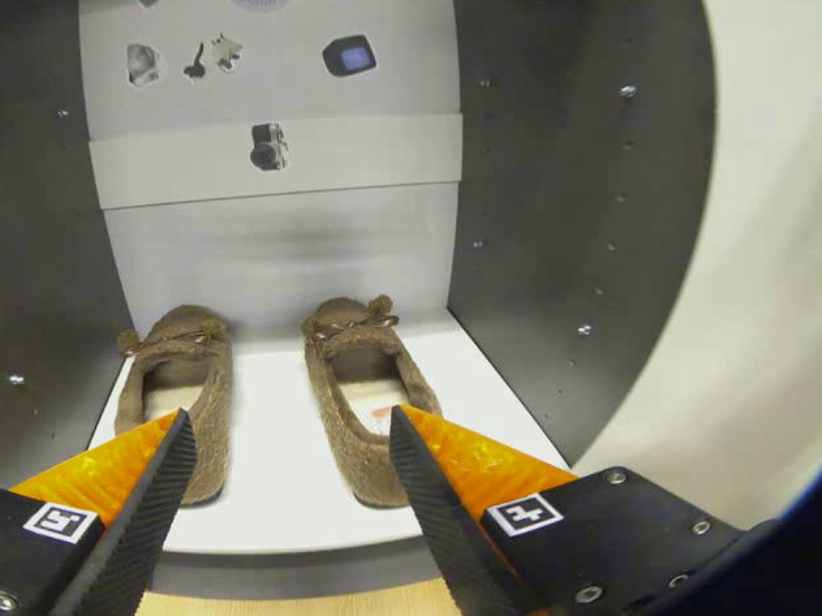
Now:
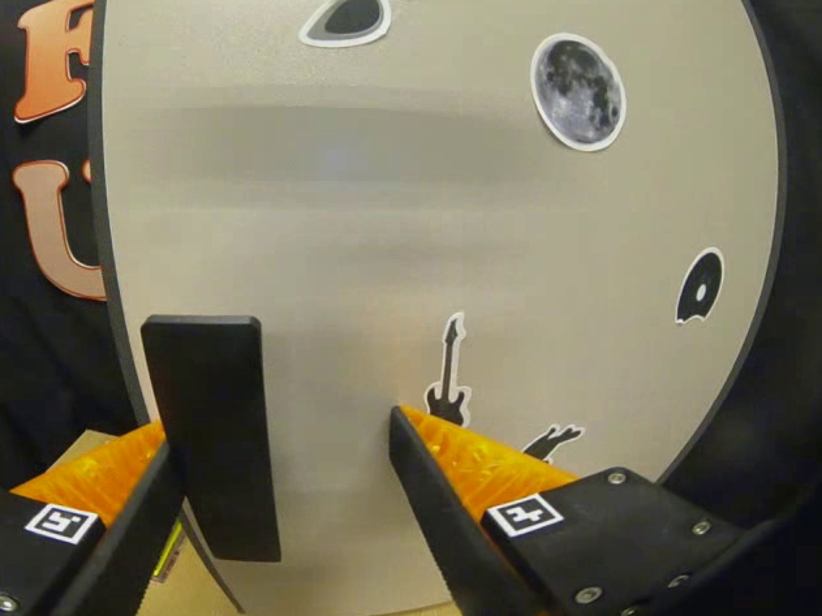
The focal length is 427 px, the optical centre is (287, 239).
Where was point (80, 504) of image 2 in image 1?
on the gripper
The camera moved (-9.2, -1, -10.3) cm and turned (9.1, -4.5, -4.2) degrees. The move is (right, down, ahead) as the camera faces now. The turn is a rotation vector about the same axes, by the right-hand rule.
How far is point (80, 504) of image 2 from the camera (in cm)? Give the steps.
In image 1: it moves with the camera, so can't triangulate
Depth by eye ≈ 7.4 cm
